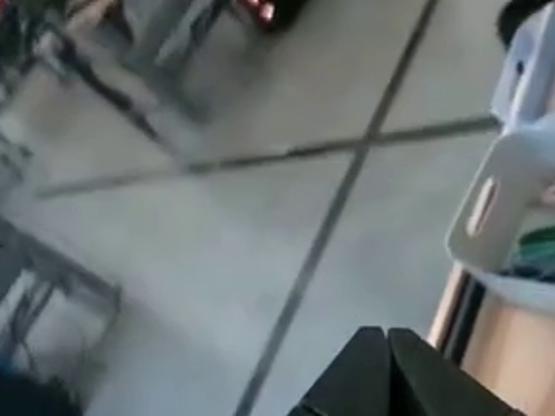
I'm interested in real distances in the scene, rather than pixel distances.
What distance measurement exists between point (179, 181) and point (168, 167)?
0.244m

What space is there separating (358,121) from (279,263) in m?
0.730

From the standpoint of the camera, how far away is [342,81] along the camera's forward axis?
9.912ft

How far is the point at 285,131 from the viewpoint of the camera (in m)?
3.126

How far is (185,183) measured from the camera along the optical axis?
11.510ft

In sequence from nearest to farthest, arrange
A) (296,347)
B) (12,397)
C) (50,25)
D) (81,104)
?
(296,347)
(12,397)
(50,25)
(81,104)

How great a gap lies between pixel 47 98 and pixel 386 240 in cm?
368.0

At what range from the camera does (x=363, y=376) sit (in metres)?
0.082

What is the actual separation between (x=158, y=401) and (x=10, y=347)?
0.967 m

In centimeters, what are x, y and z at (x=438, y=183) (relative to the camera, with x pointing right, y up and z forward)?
(55.1, 8.4, 209.3)

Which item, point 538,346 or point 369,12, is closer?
point 538,346

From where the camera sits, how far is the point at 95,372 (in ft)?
9.625

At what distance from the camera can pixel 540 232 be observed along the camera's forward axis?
53.5 cm

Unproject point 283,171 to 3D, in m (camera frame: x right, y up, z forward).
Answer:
(0.033, 0.162, 2.877)

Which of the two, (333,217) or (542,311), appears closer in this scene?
(542,311)

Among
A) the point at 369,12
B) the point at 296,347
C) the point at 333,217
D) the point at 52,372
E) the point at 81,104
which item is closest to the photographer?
the point at 296,347

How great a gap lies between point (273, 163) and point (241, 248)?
0.492 m

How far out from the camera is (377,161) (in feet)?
7.940

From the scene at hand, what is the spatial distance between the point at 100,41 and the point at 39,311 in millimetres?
1515

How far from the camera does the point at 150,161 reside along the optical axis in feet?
13.005

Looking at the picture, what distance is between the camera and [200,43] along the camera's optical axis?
14.267ft

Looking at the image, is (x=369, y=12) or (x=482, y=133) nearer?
(x=482, y=133)

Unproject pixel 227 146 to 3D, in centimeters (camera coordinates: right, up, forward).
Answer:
(-26.1, 32.7, 345.4)
